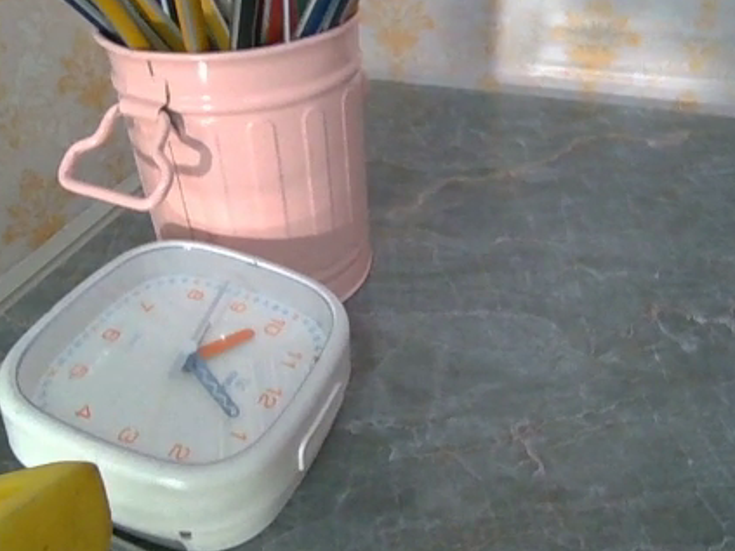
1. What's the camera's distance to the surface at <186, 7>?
20.5 centimetres.
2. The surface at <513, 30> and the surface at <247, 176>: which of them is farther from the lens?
The surface at <513, 30>.
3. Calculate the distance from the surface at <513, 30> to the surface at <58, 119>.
30.2 centimetres.
